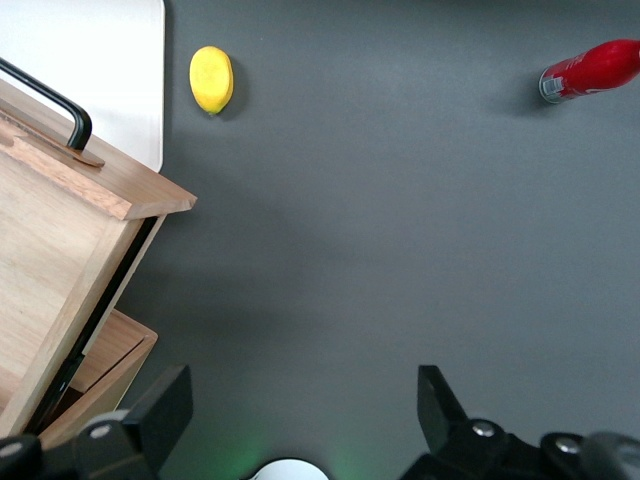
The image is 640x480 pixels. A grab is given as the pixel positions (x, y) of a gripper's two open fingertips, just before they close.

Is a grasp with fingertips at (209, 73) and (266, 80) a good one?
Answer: No

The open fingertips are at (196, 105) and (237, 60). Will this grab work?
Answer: Yes

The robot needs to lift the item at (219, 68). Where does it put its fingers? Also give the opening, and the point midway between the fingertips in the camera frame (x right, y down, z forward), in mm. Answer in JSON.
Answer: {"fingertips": [[183, 71], [246, 89]], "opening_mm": 89, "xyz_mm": [-152, -222, 533]}

